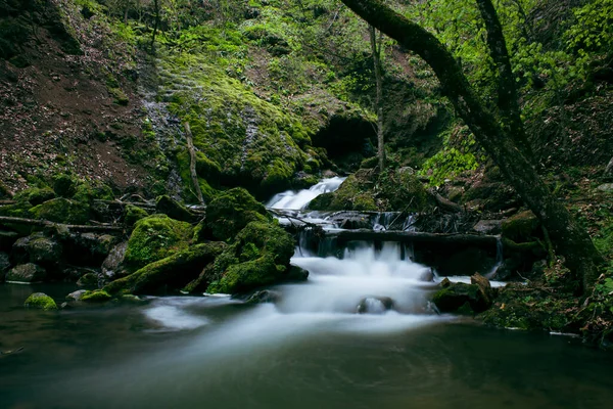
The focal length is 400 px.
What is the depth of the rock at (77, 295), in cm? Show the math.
Edges: (65, 298), (86, 290)
Actual size ≈ 37.6 cm
Size in the image = √((86 − 65)² + (298 − 290)²) = 22 px
Distance from the camera = focal length × actual size ÷ size in the image = 400 × 37.6 ÷ 22 = 683.6 cm
